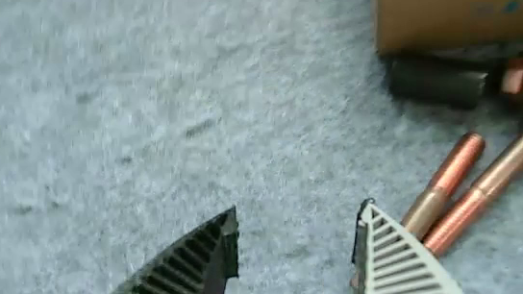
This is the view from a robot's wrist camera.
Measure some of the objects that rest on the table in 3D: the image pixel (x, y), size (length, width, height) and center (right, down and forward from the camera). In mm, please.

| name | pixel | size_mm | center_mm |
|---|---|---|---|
| black cylinder | [456, 83] | [35, 17, 16] | [69, -25, 174] |

